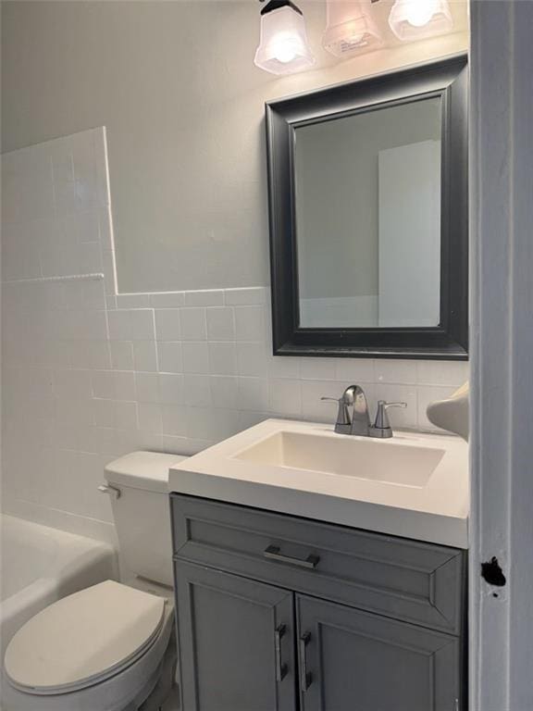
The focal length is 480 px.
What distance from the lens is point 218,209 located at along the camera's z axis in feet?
5.29

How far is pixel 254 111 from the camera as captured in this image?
151 cm

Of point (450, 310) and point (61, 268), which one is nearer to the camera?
point (450, 310)

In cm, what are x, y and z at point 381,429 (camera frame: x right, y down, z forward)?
(32, 21, 135)

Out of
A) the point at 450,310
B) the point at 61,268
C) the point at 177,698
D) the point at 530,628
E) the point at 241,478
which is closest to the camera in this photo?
the point at 530,628

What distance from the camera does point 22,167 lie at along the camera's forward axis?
2033 mm

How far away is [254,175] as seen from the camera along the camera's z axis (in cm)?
153

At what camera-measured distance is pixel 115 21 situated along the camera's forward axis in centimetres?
173

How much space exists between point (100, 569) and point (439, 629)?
1.44 meters

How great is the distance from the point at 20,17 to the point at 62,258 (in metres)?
1.00

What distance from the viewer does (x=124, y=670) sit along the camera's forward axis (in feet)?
4.21

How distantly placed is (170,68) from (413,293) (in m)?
1.13

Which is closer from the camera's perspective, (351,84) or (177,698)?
(351,84)

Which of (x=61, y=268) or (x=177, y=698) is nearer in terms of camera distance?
(x=177, y=698)

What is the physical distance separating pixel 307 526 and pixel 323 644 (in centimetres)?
26

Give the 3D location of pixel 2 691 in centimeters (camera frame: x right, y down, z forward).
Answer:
(-72, 92, 132)

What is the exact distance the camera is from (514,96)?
423 millimetres

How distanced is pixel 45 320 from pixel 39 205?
1.56 ft

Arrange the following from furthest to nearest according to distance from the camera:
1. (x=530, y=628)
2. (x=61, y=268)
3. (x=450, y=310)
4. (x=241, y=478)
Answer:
(x=61, y=268), (x=450, y=310), (x=241, y=478), (x=530, y=628)

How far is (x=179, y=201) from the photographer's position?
66.1 inches

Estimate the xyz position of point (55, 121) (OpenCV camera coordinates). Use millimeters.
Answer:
(-837, -929, 1927)

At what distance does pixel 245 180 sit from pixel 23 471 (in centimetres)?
167

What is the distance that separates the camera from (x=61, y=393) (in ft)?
6.81
